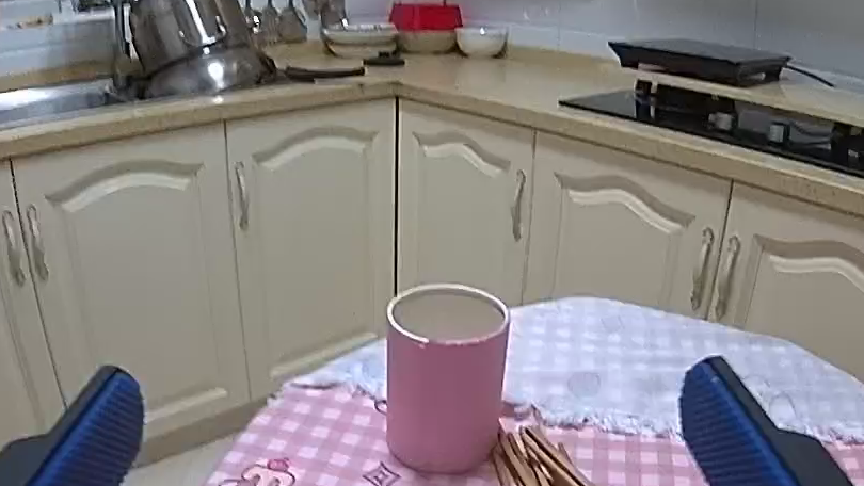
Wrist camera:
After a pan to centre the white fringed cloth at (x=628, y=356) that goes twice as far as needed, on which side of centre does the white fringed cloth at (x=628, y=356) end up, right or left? left
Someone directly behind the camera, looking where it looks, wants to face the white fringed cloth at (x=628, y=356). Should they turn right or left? right
